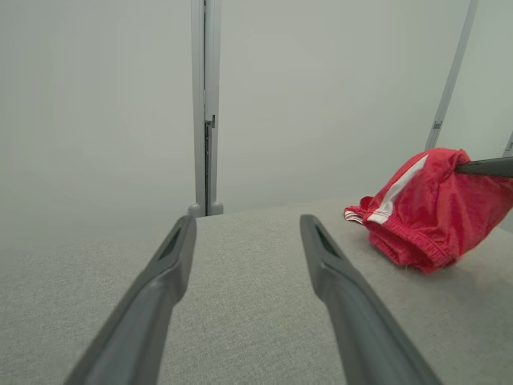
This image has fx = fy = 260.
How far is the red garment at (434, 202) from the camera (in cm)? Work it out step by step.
Real size ≈ 13.5 cm
Opposite edges: (404, 165), (472, 248)
Apparent size = √((472 − 404)² + (248 − 165)²) = 107 px
Distance = focal length × real size / apparent size = 260 × 13.5 / 107 = 32.8 cm
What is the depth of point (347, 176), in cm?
103.7
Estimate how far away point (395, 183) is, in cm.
35.7
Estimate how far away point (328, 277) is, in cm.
7.7
